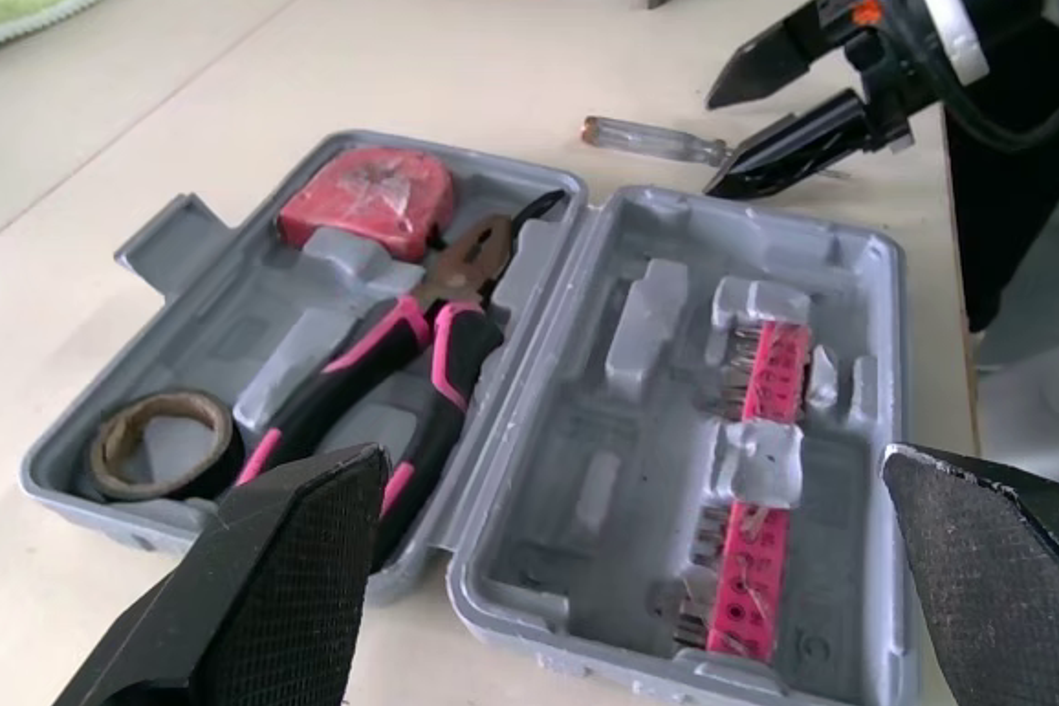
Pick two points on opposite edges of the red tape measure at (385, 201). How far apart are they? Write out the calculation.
Physical size ≈ 6.1 cm
Edges: (301, 190), (452, 211)
Size in pixels = √((452 - 301)² + (211 - 190)²) = 152 px
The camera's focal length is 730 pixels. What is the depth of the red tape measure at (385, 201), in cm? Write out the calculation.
Depth = focal length · physical size / size in pixels = 730 · 6.1 / 152 = 29.3 cm
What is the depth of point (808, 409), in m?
0.236
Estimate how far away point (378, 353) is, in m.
0.242
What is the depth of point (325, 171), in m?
0.297
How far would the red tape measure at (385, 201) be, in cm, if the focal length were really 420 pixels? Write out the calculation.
Depth = focal length · physical size / size in pixels = 420 · 6.1 / 152 = 16.9 cm
